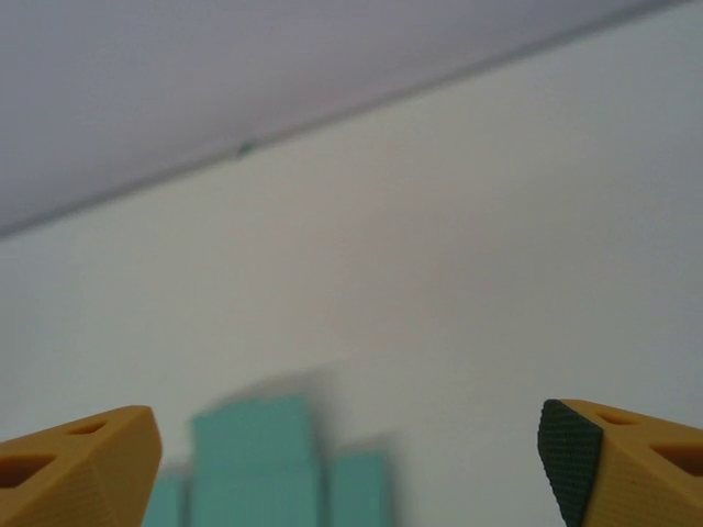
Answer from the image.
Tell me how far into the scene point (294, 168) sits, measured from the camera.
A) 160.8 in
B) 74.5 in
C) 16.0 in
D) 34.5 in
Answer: C)
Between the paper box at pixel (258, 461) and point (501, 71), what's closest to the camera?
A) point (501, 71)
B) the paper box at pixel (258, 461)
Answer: B)
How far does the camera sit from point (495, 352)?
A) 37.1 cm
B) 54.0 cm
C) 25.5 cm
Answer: C)
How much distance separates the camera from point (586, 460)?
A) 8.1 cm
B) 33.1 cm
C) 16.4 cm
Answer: A)
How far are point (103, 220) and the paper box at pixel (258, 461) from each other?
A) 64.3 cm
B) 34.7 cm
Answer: B)
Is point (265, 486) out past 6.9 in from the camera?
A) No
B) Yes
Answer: B)
